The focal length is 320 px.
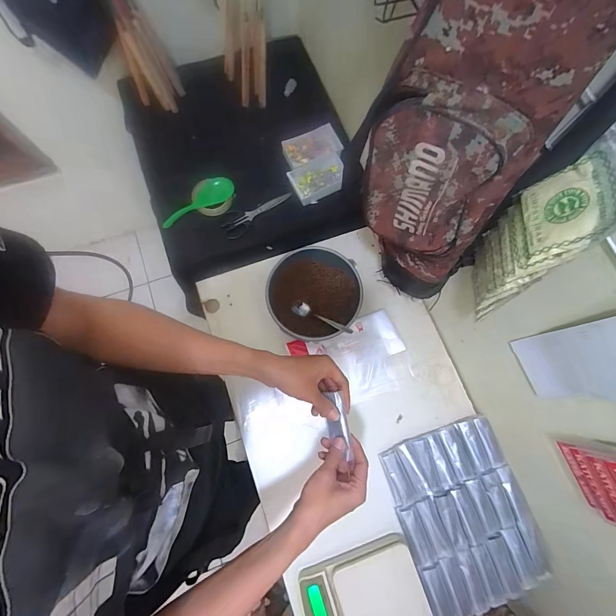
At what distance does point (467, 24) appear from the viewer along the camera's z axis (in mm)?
272

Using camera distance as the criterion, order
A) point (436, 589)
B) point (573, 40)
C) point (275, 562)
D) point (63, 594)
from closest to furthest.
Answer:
point (63, 594) < point (573, 40) < point (275, 562) < point (436, 589)

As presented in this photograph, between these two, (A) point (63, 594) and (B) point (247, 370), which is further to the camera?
(B) point (247, 370)

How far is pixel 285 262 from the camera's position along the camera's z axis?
28.81 inches

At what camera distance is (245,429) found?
0.680 meters

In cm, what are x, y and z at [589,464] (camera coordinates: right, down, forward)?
(38.5, 21.4, 43.9)

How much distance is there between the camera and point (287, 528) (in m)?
0.395

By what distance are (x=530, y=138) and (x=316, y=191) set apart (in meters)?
0.553

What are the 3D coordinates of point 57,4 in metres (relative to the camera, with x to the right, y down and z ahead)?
(-0.510, -0.617, 0.652)

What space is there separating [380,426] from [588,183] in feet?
1.805

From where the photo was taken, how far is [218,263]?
2.666 ft

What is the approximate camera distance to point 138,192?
120.9 centimetres

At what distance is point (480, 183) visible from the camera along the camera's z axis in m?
0.350

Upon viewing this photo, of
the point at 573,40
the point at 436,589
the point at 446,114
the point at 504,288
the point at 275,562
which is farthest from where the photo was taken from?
the point at 436,589

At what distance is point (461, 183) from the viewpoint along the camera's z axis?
1.191ft

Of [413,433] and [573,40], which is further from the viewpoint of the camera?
[413,433]

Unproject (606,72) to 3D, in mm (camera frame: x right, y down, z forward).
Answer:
(269, -212, 289)

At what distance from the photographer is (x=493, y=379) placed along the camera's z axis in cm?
64.5

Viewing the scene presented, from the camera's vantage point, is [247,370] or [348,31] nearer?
[247,370]

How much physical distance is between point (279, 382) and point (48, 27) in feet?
2.966

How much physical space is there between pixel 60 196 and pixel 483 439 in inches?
60.37

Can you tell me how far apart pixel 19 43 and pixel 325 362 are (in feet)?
3.209

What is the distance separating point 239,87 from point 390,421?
948mm
